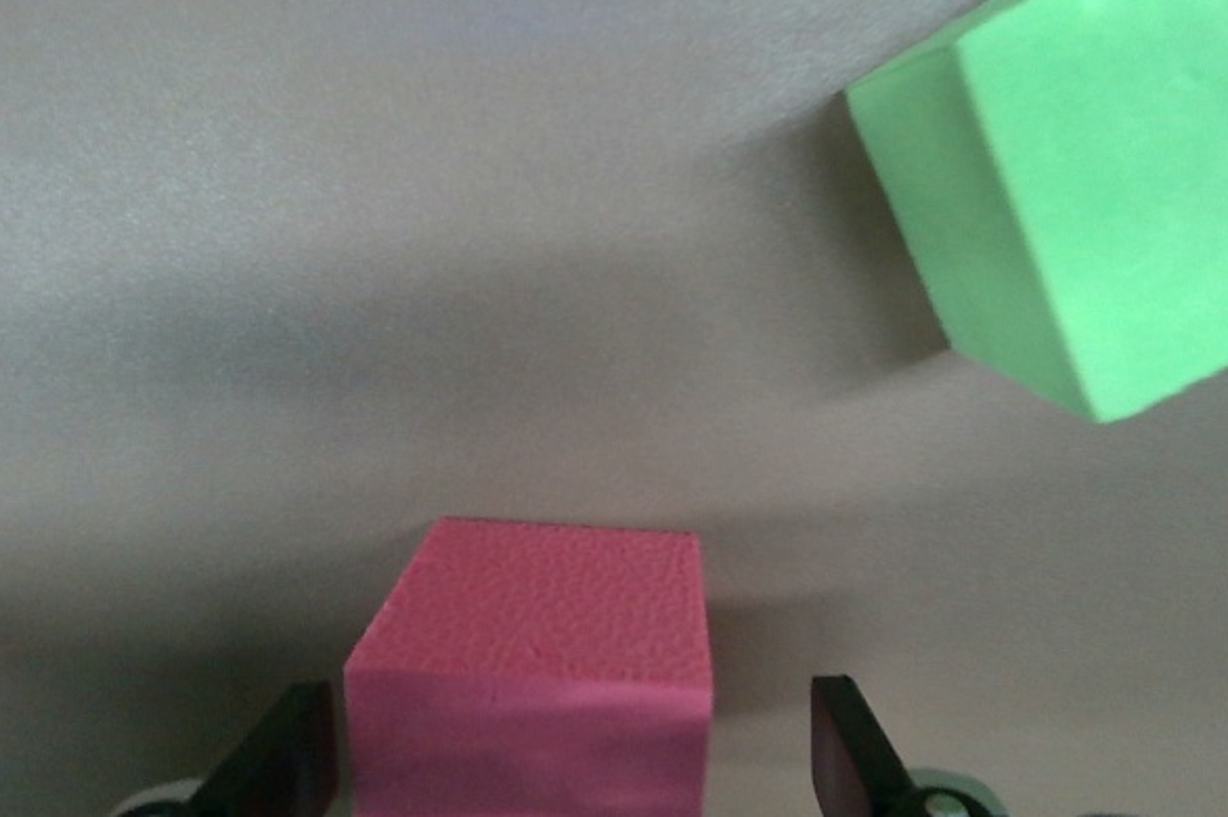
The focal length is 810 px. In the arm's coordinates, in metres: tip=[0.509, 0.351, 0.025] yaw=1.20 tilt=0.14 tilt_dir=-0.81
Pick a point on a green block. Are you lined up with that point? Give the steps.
Green block: pixel (1082, 149)
Going straight down, the gripper lands at: (576, 690)
Gap right in the picture ≈ 0.074 m
Gap up in the picture ≈ 0.102 m
Picture right, in the arm's axes = (cos(yaw), sin(yaw)) = (cos(1.20), sin(1.20)) = (0.362, 0.932)
Picture up, in the arm's axes = (-sin(yaw), cos(yaw)) = (-0.932, 0.362)
Move = gap right × picture right + gap up × picture up = 0.074 × (0.362, 0.932) + 0.102 × (-0.932, 0.362) = (-0.068, 0.106) m
Goal = tip + move = (0.509, 0.351) + (-0.068, 0.106) = (0.441, 0.457) m
Length of the move = √((-0.068)² + 0.106²) = 0.126 m
Lined up (within 0.02 m)? 0.126 ≥ 0.02, so no
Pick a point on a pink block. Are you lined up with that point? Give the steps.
Pink block: pixel (529, 679)
Going straight down, the gripper lands at: (576, 690)
Gap right in the picture ≈ -0.003 m
Gap up in the picture ≈ 0.024 m
Picture right, in the arm's axes = (cos(yaw), sin(yaw)) = (cos(1.20), sin(1.20)) = (0.362, 0.932)
Picture up, in the arm's axes = (-sin(yaw), cos(yaw)) = (-0.932, 0.362)
Move = gap right × picture right + gap up × picture up = -0.003 × (0.362, 0.932) + 0.024 × (-0.932, 0.362) = (-0.023, 0.006) m
Goal = tip + move = (0.509, 0.351) + (-0.023, 0.006) = (0.486, 0.357) m
Length of the move = √((-0.023)² + 0.006²) = 0.024 m
Lined up (within 0.02 m)? 0.024 ≥ 0.02, so no
